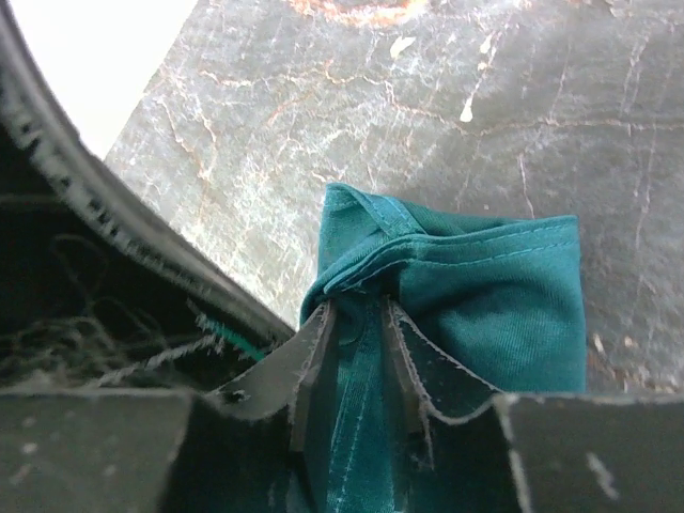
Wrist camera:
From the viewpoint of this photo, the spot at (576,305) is 11.5cm away.
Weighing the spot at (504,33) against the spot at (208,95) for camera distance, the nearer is the spot at (504,33).
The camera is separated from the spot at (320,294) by 14.1cm.
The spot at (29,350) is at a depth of 8.2cm.
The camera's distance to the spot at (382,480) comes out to 13.0cm.
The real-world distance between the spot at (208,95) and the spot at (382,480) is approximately 22.8cm.
